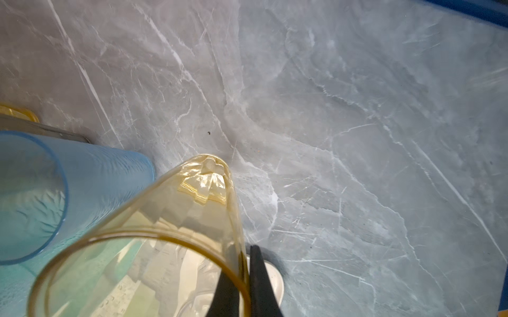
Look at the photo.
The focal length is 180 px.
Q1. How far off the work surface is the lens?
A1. It's 26.4cm up.

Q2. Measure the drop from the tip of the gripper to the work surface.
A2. The drop is 16.8cm.

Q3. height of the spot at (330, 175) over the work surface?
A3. It's 0.0cm up.

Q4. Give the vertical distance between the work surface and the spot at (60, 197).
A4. Its height is 13.8cm.

